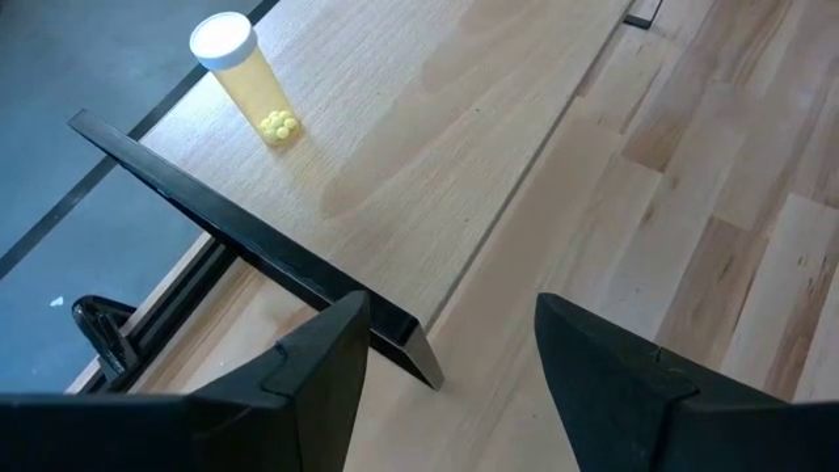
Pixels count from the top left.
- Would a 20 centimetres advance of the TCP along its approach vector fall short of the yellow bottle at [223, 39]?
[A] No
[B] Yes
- [A]
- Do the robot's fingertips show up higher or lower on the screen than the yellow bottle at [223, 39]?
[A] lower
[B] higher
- [A]
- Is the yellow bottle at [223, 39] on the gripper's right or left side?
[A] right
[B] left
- [B]
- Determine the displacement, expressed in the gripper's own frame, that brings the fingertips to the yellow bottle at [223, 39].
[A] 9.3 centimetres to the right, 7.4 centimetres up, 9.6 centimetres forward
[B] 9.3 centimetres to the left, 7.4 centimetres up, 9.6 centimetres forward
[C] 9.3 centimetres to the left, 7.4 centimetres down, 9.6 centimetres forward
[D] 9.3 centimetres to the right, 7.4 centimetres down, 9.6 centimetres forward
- [B]
